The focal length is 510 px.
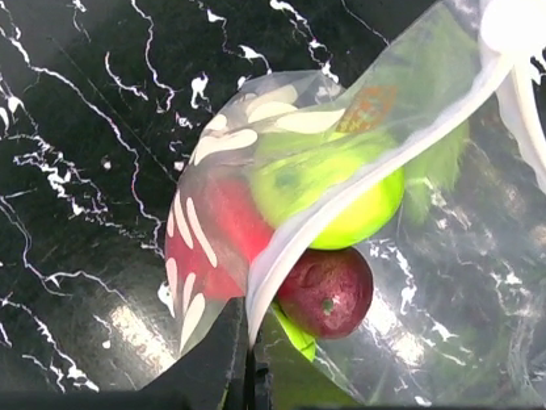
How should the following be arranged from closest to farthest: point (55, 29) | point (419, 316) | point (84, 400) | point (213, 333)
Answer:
point (84, 400), point (213, 333), point (55, 29), point (419, 316)

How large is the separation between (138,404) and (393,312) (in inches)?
14.17

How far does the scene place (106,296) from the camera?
0.354 metres

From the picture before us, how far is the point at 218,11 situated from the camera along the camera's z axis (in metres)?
0.357

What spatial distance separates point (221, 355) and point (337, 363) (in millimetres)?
293

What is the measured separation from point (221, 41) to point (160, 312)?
19.2 centimetres

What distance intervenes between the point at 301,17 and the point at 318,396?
12.75 inches

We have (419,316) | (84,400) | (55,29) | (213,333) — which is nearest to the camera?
(84,400)

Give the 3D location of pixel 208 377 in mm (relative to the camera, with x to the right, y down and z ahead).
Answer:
(-11, 30, 86)

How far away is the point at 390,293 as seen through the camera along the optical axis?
37.2 cm

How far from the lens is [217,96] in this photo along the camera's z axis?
0.358 metres

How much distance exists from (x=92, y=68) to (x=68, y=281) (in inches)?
5.77

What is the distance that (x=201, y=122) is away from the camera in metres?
0.357

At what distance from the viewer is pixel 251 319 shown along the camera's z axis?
0.401ft

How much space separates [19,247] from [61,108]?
0.328 feet

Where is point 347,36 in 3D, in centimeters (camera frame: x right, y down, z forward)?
(5.1, -11.6, 36.6)

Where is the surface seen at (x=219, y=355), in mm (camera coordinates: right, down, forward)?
(-10, 29, 98)

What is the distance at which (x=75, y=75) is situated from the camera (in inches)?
13.72

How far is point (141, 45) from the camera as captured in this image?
1.156 ft

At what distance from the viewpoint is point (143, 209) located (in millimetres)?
355

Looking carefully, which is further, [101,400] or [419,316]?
[419,316]
